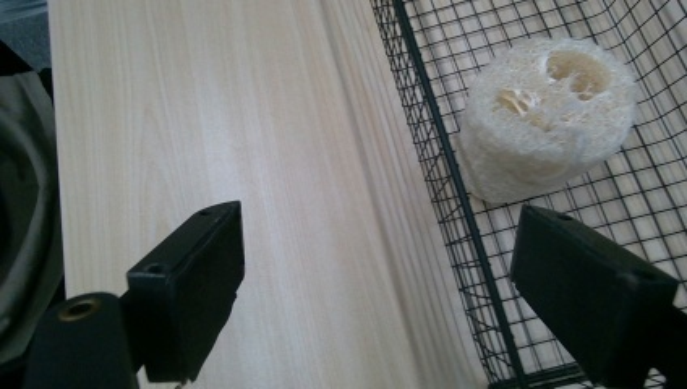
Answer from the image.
1. Which has the larger distance to the camera, the point at [196, 276] or the loofah sponge at [545, 119]?
the loofah sponge at [545, 119]
2. Say the depth of the point at [154, 29]. In mm, please. No need to be exact.
roughly 267 mm
3. What is the Euclidean distance between the loofah sponge at [545, 119] and the point at [154, 29] in mm? No need to be exact.
roughly 275 mm
4. Between the point at [219, 86] and the point at [577, 52], which is nearer the lens?
the point at [577, 52]
5. Hey, which is nearer the camera, the point at [632, 295] or the point at [315, 85]?
the point at [632, 295]
6. Tell me the distance between the camera and the point at [75, 169]. In mm, please. No need to be exact.
roughly 248 mm
